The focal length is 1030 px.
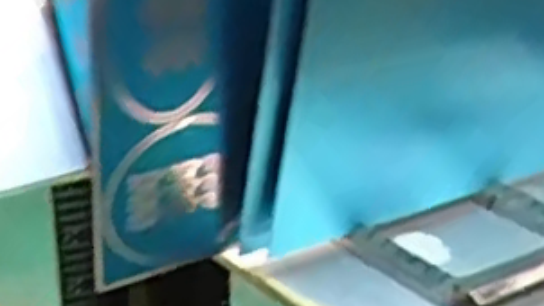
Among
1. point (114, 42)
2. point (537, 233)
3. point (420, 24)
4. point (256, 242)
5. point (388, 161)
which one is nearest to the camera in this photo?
point (114, 42)

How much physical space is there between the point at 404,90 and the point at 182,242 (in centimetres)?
38.2

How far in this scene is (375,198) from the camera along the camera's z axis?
1284mm

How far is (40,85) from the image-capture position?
1.07 meters

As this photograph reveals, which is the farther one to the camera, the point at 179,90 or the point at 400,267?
the point at 400,267

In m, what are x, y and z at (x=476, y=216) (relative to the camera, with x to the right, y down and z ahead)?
(0.189, 0.060, 0.979)

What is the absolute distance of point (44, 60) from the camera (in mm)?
1073

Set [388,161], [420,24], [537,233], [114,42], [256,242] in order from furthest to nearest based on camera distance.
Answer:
[388,161] → [420,24] → [537,233] → [256,242] → [114,42]

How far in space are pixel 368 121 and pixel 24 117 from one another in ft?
1.33

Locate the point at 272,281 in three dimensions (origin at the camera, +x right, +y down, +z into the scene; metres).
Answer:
(0.001, 0.113, 0.906)

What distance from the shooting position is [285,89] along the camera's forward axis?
806 mm

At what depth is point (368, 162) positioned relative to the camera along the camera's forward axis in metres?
1.27

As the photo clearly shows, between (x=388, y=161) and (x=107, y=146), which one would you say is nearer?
(x=107, y=146)

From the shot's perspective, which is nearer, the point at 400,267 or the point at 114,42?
the point at 114,42

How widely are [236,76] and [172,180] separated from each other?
0.357 feet

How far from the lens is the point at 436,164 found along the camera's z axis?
1.22 meters

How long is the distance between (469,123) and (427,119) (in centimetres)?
5.4

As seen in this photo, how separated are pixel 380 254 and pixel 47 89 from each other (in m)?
0.40

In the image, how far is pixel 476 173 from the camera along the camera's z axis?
1.19m

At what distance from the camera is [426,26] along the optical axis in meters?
1.10

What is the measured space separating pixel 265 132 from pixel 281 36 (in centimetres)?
9.1

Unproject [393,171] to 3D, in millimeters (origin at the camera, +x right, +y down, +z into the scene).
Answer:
(146, 23, 1263)

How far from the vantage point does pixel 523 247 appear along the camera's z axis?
1.00 metres
